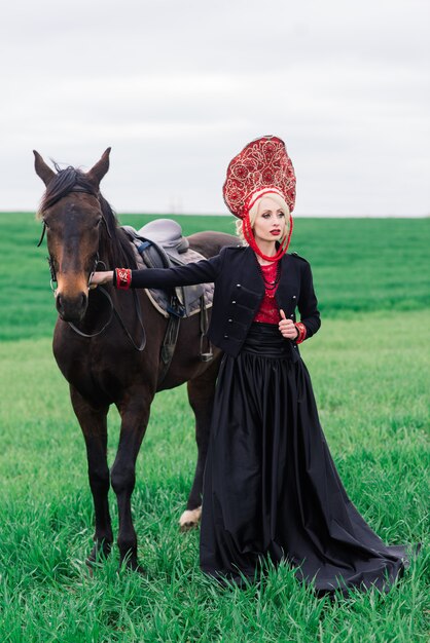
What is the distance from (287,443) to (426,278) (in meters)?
20.2

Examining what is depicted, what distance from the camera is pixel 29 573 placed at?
15.0 ft

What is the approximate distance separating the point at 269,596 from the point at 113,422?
5645 millimetres

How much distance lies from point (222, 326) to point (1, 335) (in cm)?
1340

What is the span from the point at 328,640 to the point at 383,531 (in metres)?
1.62

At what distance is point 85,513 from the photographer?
5.48 m

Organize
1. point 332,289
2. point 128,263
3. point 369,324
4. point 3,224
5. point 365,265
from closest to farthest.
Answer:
1. point 128,263
2. point 369,324
3. point 332,289
4. point 365,265
5. point 3,224

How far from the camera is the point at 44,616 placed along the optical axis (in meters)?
3.96

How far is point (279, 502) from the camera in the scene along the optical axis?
4473mm

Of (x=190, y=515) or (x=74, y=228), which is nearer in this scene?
(x=74, y=228)

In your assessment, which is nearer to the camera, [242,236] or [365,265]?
[242,236]

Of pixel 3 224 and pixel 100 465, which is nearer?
pixel 100 465

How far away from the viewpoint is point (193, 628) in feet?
12.6

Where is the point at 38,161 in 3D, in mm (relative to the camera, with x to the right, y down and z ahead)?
(-905, -821, 4094)

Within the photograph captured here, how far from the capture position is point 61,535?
200 inches

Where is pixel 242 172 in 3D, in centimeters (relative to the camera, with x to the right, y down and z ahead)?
(15, -82, 439)

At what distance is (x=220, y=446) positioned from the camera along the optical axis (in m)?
4.42

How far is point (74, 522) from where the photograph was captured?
215 inches

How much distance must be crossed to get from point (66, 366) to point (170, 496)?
1.83 meters

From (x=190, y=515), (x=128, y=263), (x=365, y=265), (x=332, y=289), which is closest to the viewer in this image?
(x=128, y=263)

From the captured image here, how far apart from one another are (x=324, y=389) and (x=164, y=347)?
18.6 ft

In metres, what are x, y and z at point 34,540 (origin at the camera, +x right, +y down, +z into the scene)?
(-1.09, 1.33, 4.84)

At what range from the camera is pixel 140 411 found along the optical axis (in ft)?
14.9
